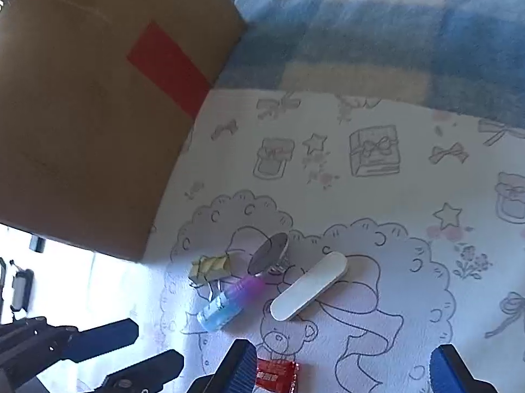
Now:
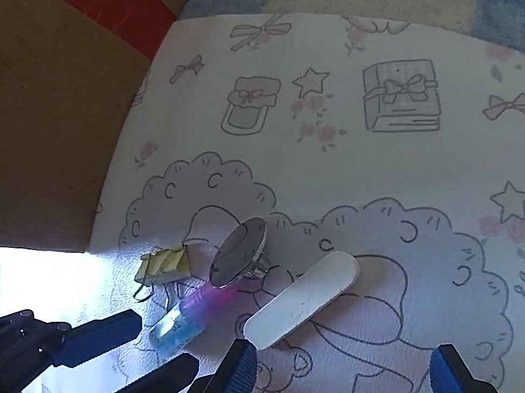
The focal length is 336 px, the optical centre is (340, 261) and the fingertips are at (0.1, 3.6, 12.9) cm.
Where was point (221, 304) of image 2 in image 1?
[255, 290]
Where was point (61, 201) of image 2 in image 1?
[126, 220]
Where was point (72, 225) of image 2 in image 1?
[129, 241]
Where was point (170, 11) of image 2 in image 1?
[207, 81]
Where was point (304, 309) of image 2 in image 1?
[311, 292]
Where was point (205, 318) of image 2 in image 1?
[242, 301]
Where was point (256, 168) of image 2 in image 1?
[279, 201]
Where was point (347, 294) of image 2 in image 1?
[340, 281]
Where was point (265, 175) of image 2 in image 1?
[285, 206]
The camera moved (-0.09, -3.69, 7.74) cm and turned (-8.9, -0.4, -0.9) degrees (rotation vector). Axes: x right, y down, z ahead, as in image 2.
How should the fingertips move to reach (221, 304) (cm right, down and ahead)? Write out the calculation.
Same point in image 1: (255, 290)
Lens distortion: small
Corrected for the turn = (255, 290) rotated by (8.9, 0.4, 0.9) degrees = (258, 236)
Parallax in y = 236 - 304 = -68 px
Pixels from centre = 236 - 261 = -25 px
Depth = (focal length · move down - pixels from centre · move ahead) / parallax = (336 · (-3.69) - (-25) · 7.74) / (-68) = (-1239.84 - (-193.5)) / (-68) = -1046.34 / (-68) = 15.4 cm
Right of the camera ≈ -5.7 cm
Down from the camera ≈ 2.0 cm
Offset = (right, down, depth) - fingertips = (-5.7, 2.0, 15.4) - (0.1, 3.6, 12.9) = (-5.8, -1.6, 2.5) cm
Would closing now pinch that exact spot? no
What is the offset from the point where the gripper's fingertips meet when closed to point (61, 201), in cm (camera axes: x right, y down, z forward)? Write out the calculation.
Same point in image 1: (126, 220)
Lens distortion: too large to triangulate
Depth ≈ 15.5 cm
Right of the camera ≈ -17.6 cm
Down from the camera ≈ -3.8 cm
Offset = (right, down, depth) - fingertips = (-17.6, -3.8, 15.5) - (0.1, 3.6, 12.9) = (-17.7, -7.4, 2.6) cm
Would closing now pinch that exact spot? no
